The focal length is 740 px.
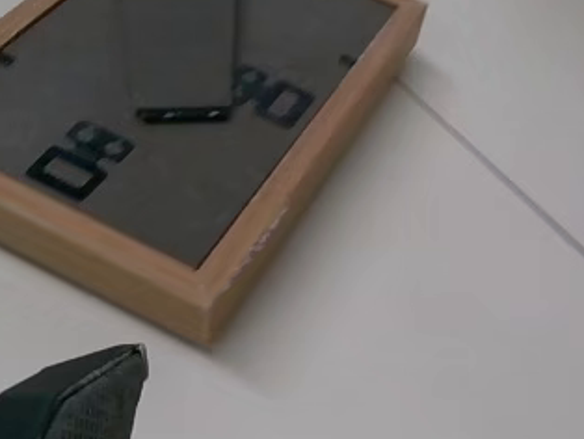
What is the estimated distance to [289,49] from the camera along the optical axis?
0.845ft

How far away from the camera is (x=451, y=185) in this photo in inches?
10.31

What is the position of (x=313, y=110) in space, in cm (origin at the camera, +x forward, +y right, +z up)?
(24.0, 0.7, 3.4)

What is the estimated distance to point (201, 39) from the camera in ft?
0.82

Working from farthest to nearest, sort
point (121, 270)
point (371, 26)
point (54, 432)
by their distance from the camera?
point (371, 26) > point (121, 270) > point (54, 432)

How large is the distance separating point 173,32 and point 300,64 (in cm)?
4.3

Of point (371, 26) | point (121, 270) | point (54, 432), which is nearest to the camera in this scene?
point (54, 432)

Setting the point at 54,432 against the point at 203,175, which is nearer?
the point at 54,432

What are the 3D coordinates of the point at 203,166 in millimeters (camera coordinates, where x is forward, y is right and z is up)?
(218, -26, 15)

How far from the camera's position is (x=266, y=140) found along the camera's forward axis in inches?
8.98

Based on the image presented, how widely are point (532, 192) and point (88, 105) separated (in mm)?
155

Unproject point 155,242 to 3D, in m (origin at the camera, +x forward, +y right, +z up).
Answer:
(0.198, -0.036, -0.006)

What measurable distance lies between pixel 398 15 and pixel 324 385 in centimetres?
14.6

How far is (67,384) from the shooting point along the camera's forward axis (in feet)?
0.26

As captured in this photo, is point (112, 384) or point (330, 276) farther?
point (330, 276)

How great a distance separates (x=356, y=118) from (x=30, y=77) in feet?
0.34

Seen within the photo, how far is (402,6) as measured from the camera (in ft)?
0.92

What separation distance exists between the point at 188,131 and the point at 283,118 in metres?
0.03

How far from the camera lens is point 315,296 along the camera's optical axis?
0.22 metres

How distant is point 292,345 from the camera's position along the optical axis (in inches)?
8.27

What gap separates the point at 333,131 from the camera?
0.774ft

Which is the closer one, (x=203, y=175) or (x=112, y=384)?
(x=112, y=384)

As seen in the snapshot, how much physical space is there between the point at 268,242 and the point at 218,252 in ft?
0.06
